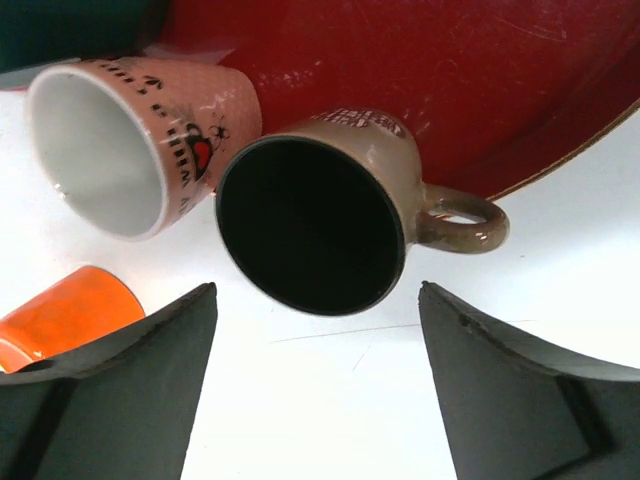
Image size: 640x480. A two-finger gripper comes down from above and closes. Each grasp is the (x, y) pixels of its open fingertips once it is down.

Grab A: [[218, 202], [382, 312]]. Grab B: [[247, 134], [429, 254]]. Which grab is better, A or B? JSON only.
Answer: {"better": "B", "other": "slips"}

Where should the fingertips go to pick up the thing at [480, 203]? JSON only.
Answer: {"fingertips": [[262, 118], [412, 265]]}

